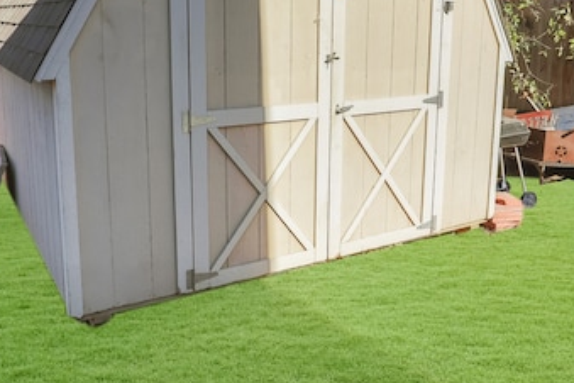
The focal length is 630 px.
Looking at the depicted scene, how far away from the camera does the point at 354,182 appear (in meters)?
4.63

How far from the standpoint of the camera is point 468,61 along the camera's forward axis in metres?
4.97

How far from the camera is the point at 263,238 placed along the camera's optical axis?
4.32 metres

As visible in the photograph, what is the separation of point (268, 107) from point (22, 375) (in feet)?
6.71

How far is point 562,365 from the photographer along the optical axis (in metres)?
3.35

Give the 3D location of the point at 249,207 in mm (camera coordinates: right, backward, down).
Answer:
(-244, -4181, 99)

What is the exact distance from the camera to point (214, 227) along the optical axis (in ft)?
13.4

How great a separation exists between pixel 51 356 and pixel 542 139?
5.42 metres

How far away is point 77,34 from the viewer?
3339mm

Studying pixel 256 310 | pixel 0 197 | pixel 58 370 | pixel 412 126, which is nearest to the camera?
pixel 58 370

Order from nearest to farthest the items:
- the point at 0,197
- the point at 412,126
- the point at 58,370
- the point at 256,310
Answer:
the point at 58,370 → the point at 256,310 → the point at 412,126 → the point at 0,197

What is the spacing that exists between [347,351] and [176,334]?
97 cm

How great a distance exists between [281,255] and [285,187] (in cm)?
49

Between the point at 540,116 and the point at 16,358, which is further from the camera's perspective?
the point at 540,116

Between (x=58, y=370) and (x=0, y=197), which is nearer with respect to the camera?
(x=58, y=370)

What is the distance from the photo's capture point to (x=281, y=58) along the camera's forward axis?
4.03 metres

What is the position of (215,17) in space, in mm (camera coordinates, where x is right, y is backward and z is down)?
(-430, -3724, -1052)

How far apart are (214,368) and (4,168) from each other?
3429mm

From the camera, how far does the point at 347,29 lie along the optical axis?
4.27m

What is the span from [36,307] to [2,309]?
20cm

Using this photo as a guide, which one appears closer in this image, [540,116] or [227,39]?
[227,39]

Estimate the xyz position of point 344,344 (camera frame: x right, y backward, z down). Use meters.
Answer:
(0.32, -3.60, 0.85)

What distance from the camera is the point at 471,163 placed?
5272 millimetres
